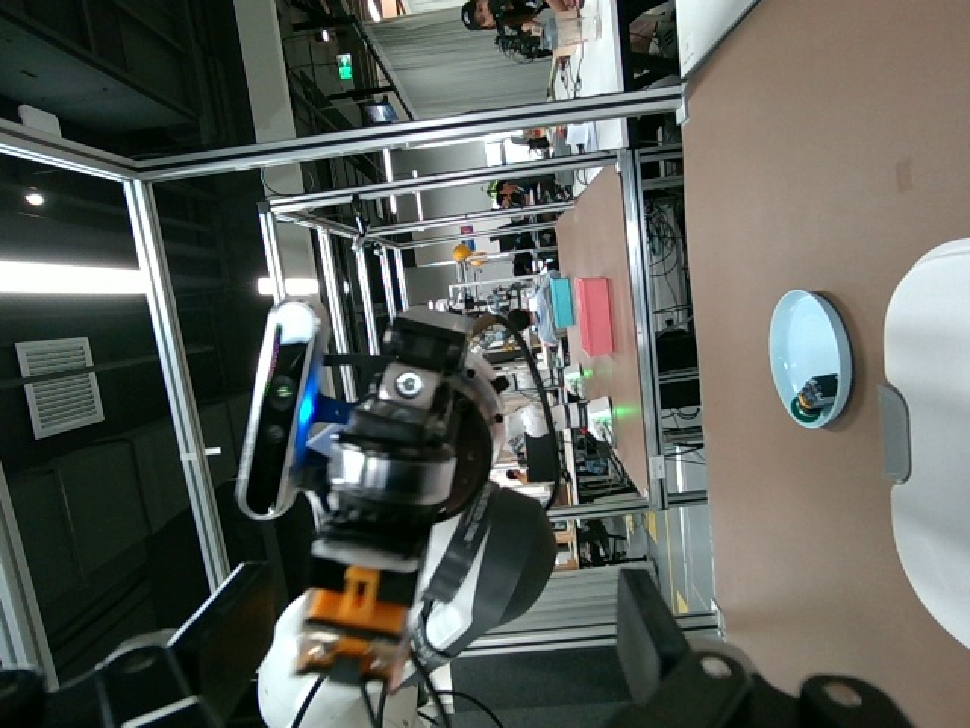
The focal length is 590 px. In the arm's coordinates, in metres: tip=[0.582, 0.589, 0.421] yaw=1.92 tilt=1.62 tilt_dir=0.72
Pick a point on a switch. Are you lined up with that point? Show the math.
Switch: pixel (350, 619)
Spot straight below the gripper: right of the image
Gap right in the image ≈ 0.141 m (measured in the arm's xy plane; from this camera angle, the point appears left of the landing spot)
Gap up in the image ≈ -0.107 m
Image right, in the arm's axes = (cos(yaw), sin(yaw)) = (cos(1.92), sin(1.92)) = (-0.342, 0.940)
Image up, in the arm's axes = (-sin(yaw), cos(yaw)) = (-0.940, -0.342)
Move = gap right · image right + gap up · image up = 0.141 · (-0.342, 0.940) + (-0.107) · (-0.940, -0.342) = (0.052, 0.169) m
Goal = tip + move = (0.582, 0.589) + (0.052, 0.169) = (0.634, 0.758) m
Length of the move = √(0.052² + 0.169²) = 0.177 m
Lined up (within 0.02 m)? 0.177 ≥ 0.02, so no
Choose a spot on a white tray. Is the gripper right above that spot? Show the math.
White tray: pixel (931, 455)
Spot straight below the gripper: right of the image
Gap right in the image ≈ 0.122 m (measured in the arm's xy plane; from this camera angle, the point appears left of the landing spot)
Gap up in the image ≈ -0.166 m
Image right, in the arm's axes = (cos(yaw), sin(yaw)) = (cos(1.92), sin(1.92)) = (-0.342, 0.940)
Image up, in the arm's axes = (-sin(yaw), cos(yaw)) = (-0.940, -0.342)
Move = gap right · image right + gap up · image up = 0.122 · (-0.342, 0.940) + (-0.166) · (-0.940, -0.342) = (0.114, 0.171) m
Goal = tip + move = (0.582, 0.589) + (0.114, 0.171) = (0.696, 0.760) m
Length of the move = √(0.114² + 0.171²) = 0.206 m
Lined up (within 0.02 m)? 0.206 ≥ 0.02, so no
